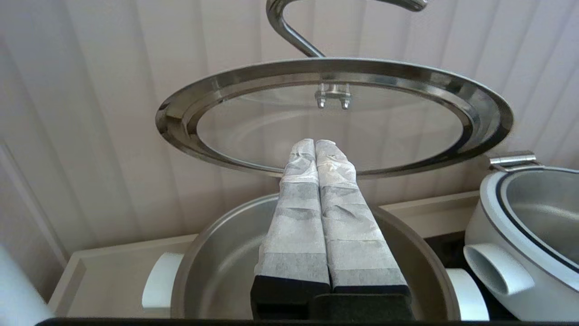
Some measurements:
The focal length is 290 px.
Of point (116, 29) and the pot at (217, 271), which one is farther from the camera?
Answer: the pot at (217, 271)
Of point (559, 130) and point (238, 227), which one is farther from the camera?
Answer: point (559, 130)
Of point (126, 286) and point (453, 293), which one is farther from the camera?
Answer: point (126, 286)
